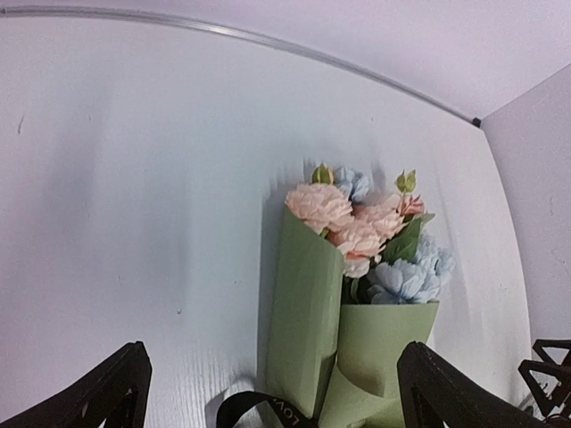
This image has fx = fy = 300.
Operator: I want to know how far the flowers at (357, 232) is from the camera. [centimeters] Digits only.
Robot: 29.3
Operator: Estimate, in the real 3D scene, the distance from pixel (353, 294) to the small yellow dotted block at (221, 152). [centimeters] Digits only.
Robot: No small yellow dotted block in this image
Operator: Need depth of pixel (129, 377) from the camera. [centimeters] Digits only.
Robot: 7.8
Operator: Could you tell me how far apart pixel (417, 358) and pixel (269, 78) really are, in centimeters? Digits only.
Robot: 39.0
